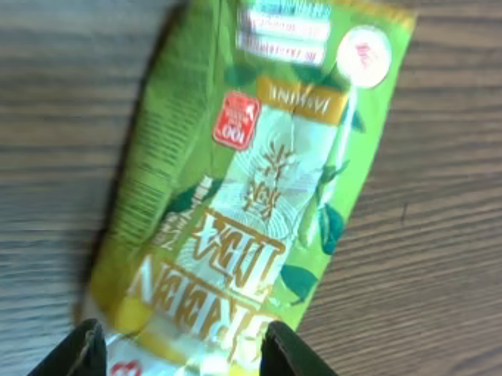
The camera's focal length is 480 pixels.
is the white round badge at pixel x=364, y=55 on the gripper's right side Yes.
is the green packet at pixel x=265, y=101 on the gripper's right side Yes.
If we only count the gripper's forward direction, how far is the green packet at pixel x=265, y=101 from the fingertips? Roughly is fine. About 2 in.
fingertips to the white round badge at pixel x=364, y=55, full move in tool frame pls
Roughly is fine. Right 2 in, up 2 in and forward 2 in.
